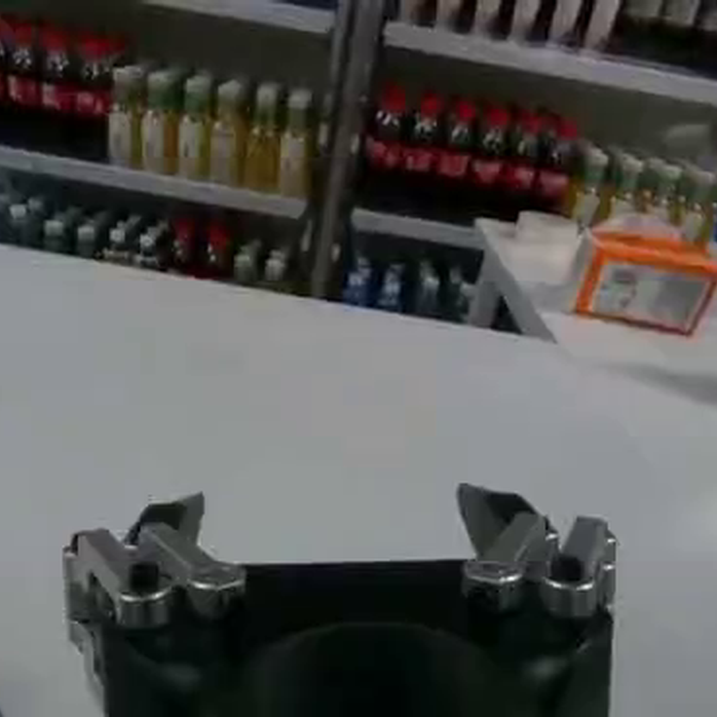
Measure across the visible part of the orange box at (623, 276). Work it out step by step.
Physical span ~ 15.4 cm
Opposite edges: (575, 267), (711, 294)
Span in pixels = sqrt((711 - 575)**2 + (294 - 267)**2) = 139 px
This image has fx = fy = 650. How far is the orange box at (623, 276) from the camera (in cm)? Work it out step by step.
Distance = focal length * physical span / span in pixels = 650 * 15.4 / 139 = 72.0 cm
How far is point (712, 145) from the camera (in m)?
1.566
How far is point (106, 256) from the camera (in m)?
1.430
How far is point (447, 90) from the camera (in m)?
1.491
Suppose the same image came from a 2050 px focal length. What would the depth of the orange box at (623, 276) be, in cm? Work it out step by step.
Distance = focal length * physical span / span in pixels = 2050 * 15.4 / 139 = 227.1 cm
